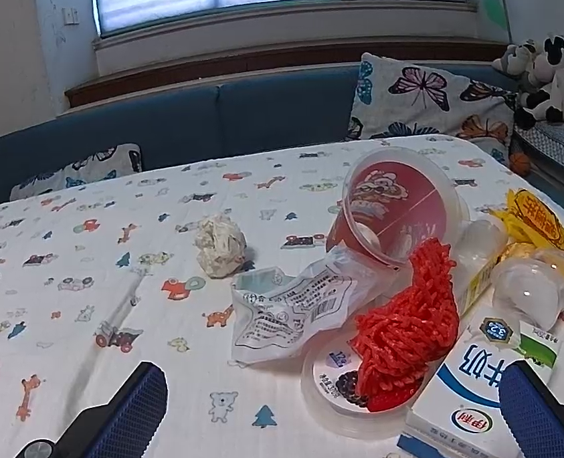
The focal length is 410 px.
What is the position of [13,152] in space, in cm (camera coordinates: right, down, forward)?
(-111.5, -32.5, 141.9)

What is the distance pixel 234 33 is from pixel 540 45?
142.7cm

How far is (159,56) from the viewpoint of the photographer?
1.954m

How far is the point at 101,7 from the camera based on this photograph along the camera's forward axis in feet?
6.219

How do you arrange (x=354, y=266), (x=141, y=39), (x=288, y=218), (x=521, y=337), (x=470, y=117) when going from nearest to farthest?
1. (x=521, y=337)
2. (x=354, y=266)
3. (x=288, y=218)
4. (x=470, y=117)
5. (x=141, y=39)

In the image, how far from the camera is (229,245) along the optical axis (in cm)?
38.1

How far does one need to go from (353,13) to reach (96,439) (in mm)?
2190

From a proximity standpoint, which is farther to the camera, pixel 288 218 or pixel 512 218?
pixel 288 218

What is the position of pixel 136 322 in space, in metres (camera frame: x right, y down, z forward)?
(-0.135, 0.084, 0.355)

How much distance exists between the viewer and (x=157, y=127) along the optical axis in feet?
4.664

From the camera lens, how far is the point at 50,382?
294mm

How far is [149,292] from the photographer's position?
0.394 meters

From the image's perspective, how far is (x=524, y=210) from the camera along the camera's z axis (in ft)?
1.092

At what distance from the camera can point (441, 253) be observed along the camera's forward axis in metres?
0.245

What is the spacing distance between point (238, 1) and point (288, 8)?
0.921 ft

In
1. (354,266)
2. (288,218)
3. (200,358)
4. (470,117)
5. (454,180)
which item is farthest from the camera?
(470,117)

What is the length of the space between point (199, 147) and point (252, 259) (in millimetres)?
1101

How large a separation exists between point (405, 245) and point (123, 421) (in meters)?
0.264

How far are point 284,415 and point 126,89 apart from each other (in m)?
1.714

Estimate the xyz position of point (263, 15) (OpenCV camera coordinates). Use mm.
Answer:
(-119, -1083, 1891)

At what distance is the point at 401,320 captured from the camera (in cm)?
21.5

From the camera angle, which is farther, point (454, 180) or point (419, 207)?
point (454, 180)

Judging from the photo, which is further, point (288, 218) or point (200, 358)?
point (288, 218)
